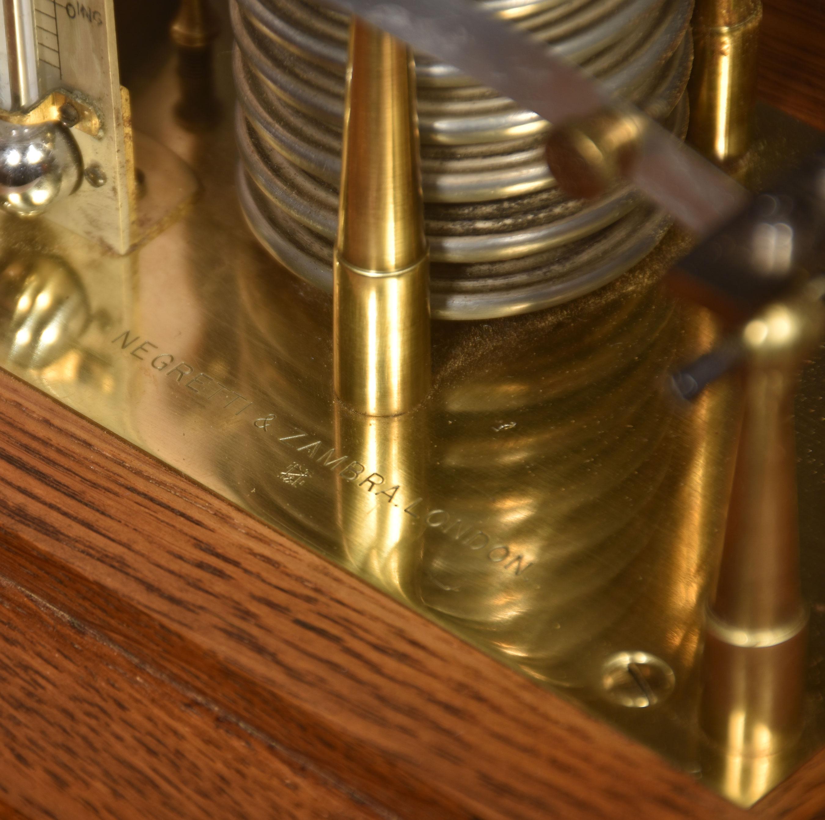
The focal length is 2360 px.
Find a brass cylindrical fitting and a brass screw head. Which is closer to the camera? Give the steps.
Brass cylindrical fitting: pixel (379, 234), depth ≈ 33.8 cm
Brass screw head: pixel (594, 153), depth ≈ 28.6 cm
Compare the depths: 28.6 < 33.8
Closer to the camera: brass screw head
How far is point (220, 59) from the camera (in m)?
0.441
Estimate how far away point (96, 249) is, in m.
0.401
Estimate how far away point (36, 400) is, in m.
0.371
